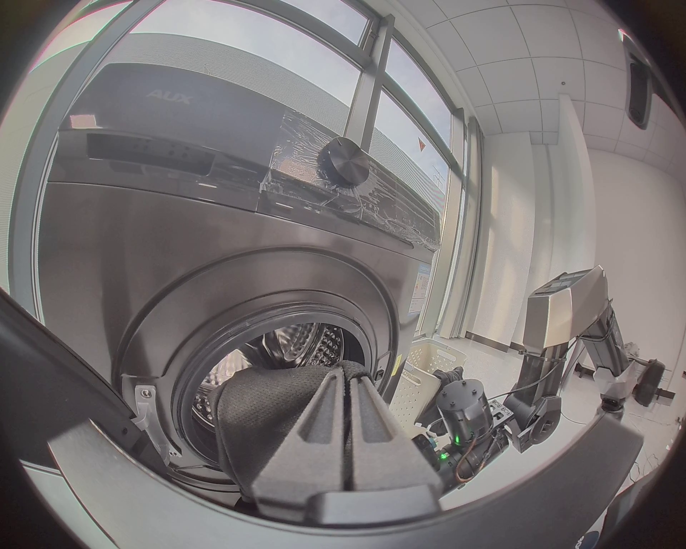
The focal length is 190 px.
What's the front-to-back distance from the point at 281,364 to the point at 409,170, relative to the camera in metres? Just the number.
0.763
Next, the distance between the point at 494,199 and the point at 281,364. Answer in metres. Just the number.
2.833
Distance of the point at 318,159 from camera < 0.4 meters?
Yes.
